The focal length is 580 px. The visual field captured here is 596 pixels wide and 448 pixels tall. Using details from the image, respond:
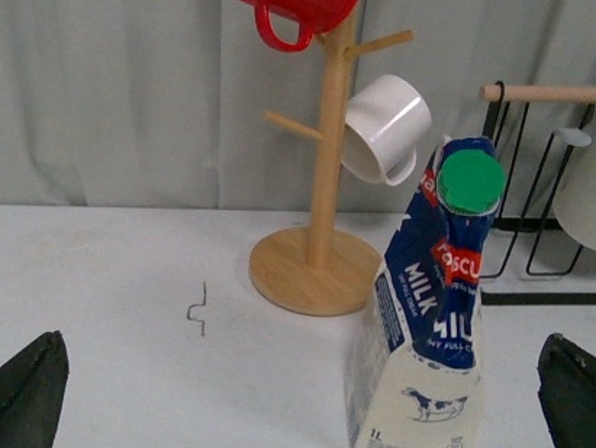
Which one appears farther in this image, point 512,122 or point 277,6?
point 512,122

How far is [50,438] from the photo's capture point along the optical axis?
9.1 cm

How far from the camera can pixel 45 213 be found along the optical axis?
1.981 feet

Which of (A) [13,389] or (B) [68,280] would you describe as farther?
(B) [68,280]

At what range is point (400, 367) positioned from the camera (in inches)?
12.75

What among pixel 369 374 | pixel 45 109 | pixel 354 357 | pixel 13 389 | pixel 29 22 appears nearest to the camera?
pixel 13 389

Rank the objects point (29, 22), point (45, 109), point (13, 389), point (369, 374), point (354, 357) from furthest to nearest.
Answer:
point (45, 109) → point (29, 22) → point (354, 357) → point (369, 374) → point (13, 389)

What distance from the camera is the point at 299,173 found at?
603mm

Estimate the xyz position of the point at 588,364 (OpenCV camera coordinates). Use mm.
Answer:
(45, 22, 94)

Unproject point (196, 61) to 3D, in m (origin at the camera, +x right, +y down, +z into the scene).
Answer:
(-0.093, -0.148, 0.518)

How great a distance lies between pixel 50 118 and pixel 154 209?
147mm

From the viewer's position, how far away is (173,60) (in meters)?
0.513

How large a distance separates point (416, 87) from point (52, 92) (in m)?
0.341

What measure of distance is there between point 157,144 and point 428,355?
0.363 m

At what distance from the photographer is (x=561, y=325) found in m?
0.512

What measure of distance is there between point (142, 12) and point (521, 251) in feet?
1.384

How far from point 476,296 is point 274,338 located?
0.211 metres

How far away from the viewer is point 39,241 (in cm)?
56.2

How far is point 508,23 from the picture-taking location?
52.7 cm

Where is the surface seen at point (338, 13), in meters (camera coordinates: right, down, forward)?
(0.026, -0.139, 0.385)

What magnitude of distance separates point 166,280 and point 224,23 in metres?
0.233

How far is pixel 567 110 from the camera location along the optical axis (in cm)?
55.3

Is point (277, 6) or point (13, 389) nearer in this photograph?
point (13, 389)
